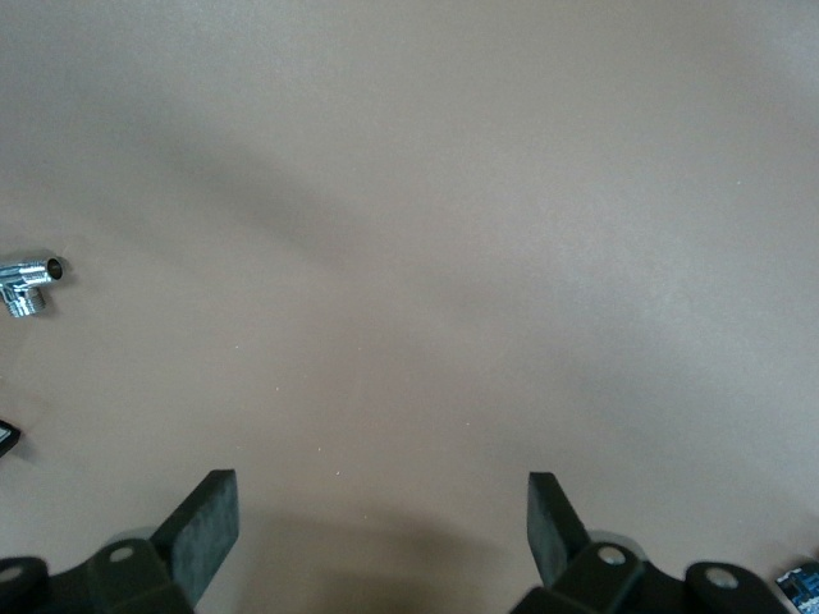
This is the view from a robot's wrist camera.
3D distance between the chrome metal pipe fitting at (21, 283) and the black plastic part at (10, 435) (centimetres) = 13
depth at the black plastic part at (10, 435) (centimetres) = 37
